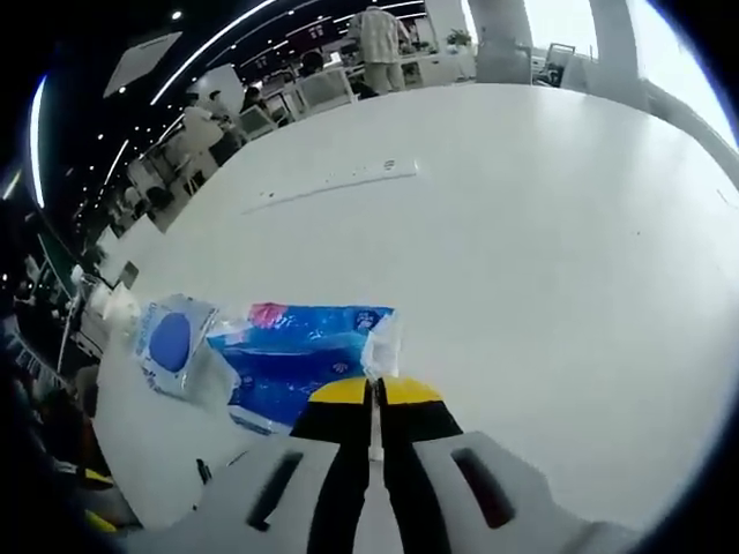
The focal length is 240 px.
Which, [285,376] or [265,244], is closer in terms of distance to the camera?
[285,376]

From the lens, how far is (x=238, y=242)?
0.31 m

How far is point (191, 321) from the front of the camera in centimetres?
21.8

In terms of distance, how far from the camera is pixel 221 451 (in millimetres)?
130

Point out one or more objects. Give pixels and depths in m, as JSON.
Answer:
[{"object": "white desk", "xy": [520, 254], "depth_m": 0.168}, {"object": "blue tissue pack", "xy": [303, 360], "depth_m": 0.134}]

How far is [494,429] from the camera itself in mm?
103

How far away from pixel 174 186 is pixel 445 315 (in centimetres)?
554.4

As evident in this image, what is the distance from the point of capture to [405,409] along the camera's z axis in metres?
0.08

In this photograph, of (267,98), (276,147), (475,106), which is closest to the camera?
(475,106)

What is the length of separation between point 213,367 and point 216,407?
4.3cm

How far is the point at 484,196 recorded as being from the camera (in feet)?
0.72

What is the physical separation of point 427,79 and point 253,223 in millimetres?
2685

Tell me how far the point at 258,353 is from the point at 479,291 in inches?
6.16

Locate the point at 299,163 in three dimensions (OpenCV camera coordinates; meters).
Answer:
(-0.143, -0.214, 0.425)

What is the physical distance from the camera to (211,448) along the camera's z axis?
0.13 m

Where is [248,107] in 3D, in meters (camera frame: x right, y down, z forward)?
(-1.372, -1.826, 1.969)

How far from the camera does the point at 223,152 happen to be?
273.6 cm

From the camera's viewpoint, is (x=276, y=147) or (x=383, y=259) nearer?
(x=383, y=259)
